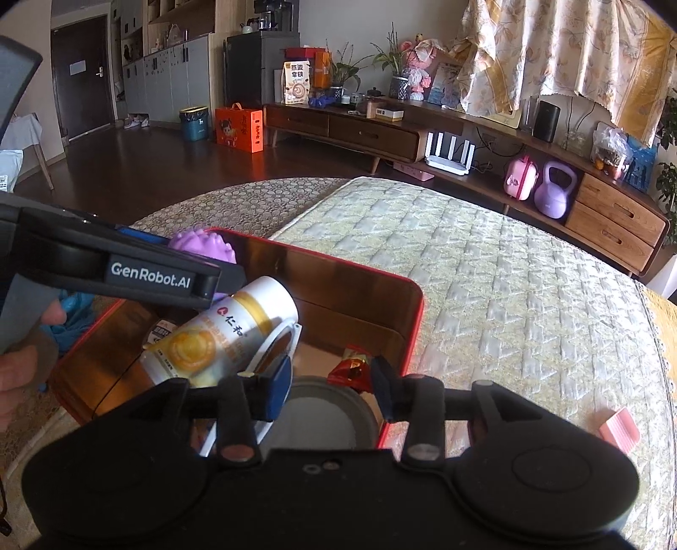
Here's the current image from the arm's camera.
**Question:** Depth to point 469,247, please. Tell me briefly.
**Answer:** Somewhere near 356 mm.

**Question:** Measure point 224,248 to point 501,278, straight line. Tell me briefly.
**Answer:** Just about 285 mm.

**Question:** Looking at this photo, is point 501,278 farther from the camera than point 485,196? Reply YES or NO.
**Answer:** NO

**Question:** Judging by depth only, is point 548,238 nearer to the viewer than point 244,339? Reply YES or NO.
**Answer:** NO

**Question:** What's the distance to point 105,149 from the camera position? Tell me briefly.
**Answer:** Close to 2546 mm.

